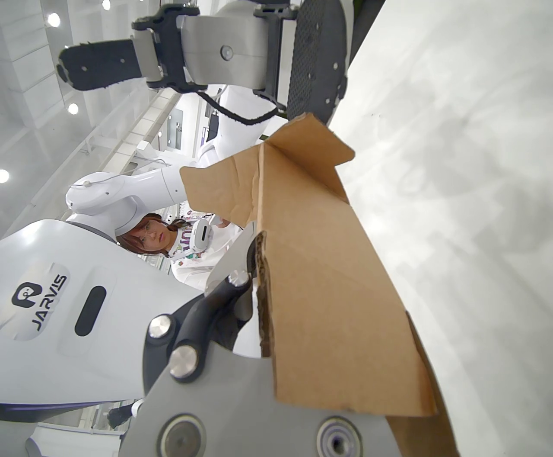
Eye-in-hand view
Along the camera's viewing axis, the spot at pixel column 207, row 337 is 6.3 cm out.
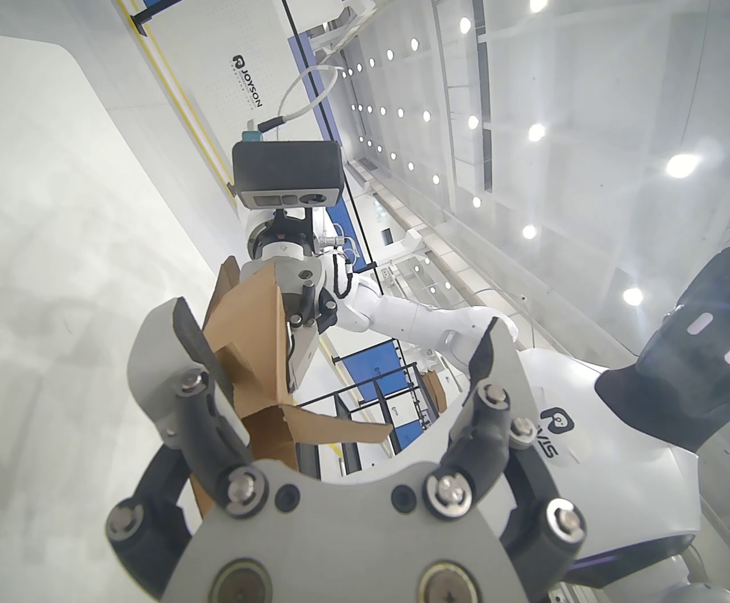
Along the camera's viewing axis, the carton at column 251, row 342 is 16.8 cm out.
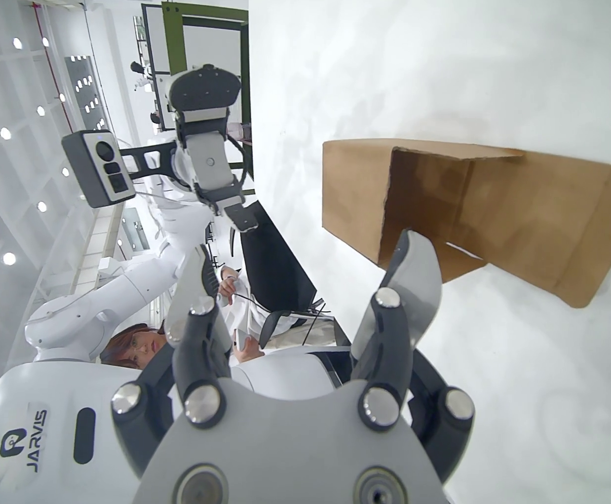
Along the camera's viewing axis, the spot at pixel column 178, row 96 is 17.2 cm out.
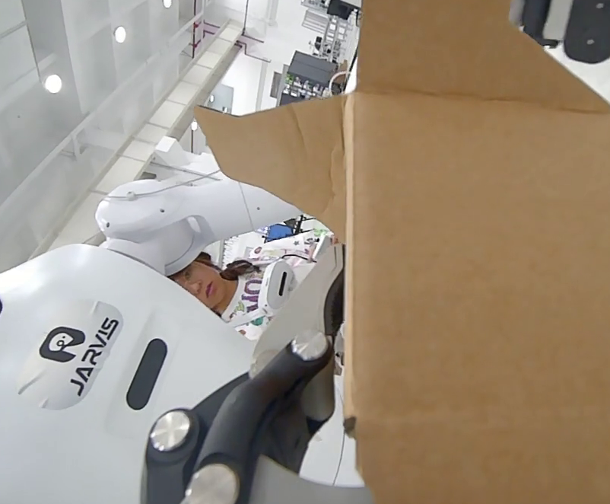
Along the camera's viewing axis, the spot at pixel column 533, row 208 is 7.3 cm out.
